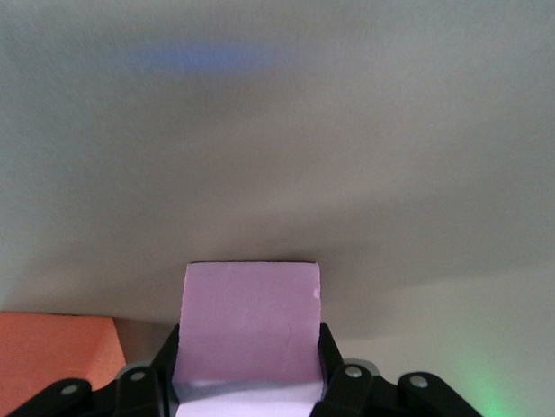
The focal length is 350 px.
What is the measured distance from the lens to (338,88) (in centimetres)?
11.9

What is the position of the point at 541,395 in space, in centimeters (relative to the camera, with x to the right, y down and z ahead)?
(18.7, 13.3, 24.5)

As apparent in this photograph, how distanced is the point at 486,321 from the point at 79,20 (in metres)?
0.233

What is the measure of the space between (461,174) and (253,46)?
94mm

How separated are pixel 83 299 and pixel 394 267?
16.1 centimetres

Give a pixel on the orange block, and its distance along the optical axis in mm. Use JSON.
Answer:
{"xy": [48, 362], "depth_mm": 169}

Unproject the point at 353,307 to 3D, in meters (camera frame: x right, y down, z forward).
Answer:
(0.041, 0.053, 0.187)

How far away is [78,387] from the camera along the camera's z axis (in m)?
0.104

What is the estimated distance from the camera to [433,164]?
137 millimetres

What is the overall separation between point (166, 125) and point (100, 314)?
0.122m

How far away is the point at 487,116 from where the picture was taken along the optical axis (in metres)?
0.126

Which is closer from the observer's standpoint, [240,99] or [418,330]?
[240,99]

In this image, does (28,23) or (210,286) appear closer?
(28,23)

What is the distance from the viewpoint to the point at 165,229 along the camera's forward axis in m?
0.154

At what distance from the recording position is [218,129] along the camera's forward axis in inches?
5.02

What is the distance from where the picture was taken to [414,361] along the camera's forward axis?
0.715ft

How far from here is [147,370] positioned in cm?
11.5

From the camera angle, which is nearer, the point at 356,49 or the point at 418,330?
the point at 356,49
